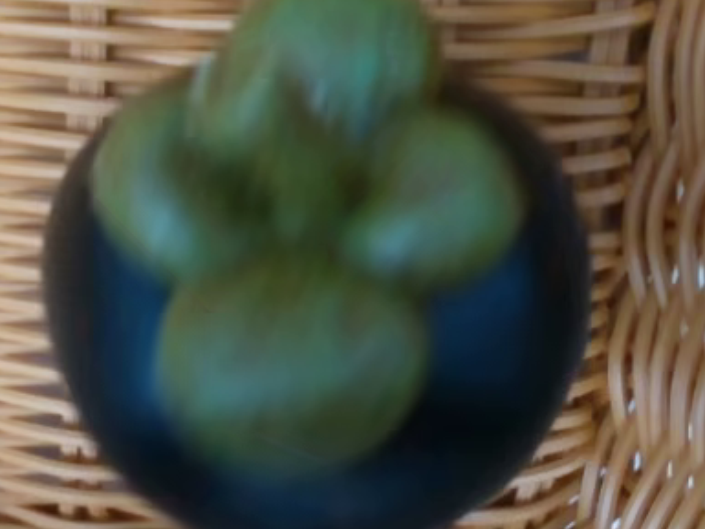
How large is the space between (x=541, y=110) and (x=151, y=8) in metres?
0.06

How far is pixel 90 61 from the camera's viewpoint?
167 millimetres

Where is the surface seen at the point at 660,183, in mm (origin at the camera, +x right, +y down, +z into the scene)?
(46, -12, 168)

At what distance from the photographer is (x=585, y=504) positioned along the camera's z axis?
0.18m

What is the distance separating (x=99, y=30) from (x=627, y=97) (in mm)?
80

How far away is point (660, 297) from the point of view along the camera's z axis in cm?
16.9

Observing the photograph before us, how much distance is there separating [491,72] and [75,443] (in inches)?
3.54

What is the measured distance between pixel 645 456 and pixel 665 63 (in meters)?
0.06

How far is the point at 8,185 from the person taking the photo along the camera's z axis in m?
0.17

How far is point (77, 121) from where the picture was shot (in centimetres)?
16.9

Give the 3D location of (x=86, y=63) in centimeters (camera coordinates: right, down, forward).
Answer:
(-4.0, -3.0, 16.7)

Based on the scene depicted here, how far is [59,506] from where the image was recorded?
0.610 feet

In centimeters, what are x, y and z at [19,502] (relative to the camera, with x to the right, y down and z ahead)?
(-5.6, 4.0, 18.4)

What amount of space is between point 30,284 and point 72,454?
30 mm

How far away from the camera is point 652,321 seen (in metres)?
0.17

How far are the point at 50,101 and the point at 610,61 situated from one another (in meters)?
0.09

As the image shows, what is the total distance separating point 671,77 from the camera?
0.550 ft

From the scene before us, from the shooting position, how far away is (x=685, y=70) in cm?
16.3
